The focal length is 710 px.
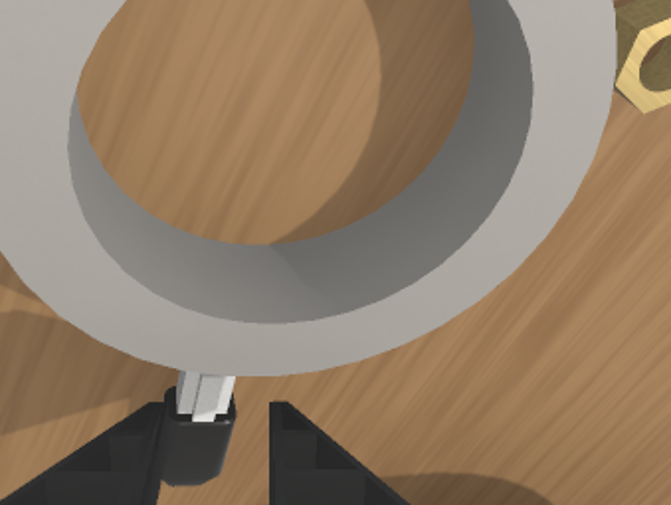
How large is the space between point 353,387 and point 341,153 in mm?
73

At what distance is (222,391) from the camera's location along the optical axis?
0.552ft

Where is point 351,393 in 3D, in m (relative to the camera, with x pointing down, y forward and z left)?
(0.037, 0.195, -0.004)

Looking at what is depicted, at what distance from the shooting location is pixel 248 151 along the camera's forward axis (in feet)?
0.457

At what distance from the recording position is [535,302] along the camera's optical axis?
190 mm

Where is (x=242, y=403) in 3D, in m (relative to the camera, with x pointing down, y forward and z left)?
(0.038, 0.187, 0.024)

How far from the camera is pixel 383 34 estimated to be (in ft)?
0.428

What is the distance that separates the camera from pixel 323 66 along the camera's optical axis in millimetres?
132

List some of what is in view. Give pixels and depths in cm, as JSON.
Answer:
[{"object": "plug", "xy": [198, 428], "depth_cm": 17.1}]

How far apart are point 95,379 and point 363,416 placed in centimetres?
7.4

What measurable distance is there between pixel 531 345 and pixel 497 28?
10.4cm

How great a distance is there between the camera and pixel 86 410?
0.572 ft

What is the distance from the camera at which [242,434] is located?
0.639 feet

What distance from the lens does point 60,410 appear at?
17.2cm
